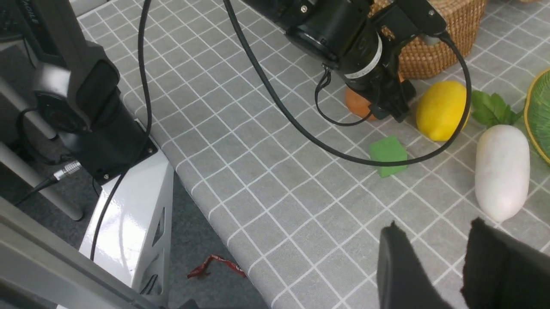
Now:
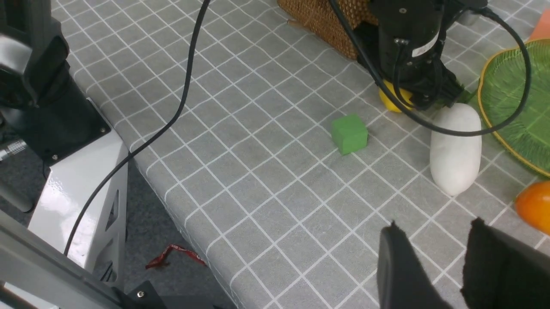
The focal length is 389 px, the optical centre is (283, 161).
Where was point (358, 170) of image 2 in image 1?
[398, 193]
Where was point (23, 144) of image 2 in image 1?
[78, 164]
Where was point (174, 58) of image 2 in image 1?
[217, 80]
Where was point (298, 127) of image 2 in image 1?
[336, 148]
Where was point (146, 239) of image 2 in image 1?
[188, 248]
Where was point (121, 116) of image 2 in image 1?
[167, 137]
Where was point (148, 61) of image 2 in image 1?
[193, 83]
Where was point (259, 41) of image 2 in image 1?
[297, 61]
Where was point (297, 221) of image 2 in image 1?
[336, 244]
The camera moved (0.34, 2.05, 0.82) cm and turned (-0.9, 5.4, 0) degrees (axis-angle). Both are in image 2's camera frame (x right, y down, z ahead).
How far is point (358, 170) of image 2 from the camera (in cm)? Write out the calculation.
Same point in image 1: (398, 193)
Lens distortion: small
Without the rotation = (398, 193) rotated by (0.9, -5.4, 0) degrees = (359, 186)
Disparity in y = 186 - 170 = 16 px
Pixels from centre = 186 - 161 = 25 px
Depth = (focal length * move down - pixels from centre * move ahead) / disparity = (389 * 2.05 - 25 * 0.82) / 16 = (797.45 - 20.5) / 16 = 776.95 / 16 = 48.6 cm
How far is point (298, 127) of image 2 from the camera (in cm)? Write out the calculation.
Same point in image 1: (336, 148)
Lens distortion: small
Without the rotation = (336, 148) rotated by (0.9, -5.4, 0) degrees = (299, 142)
Disparity in y = 142 - 127 = 15 px
Pixels from centre = 142 - 161 = -19 px
Depth = (focal length * move down - pixels from centre * move ahead) / disparity = (389 * 2.05 - (-19) * 0.82) / 15 = (797.45 - (-15.58)) / 15 = 813.03 / 15 = 54.2 cm
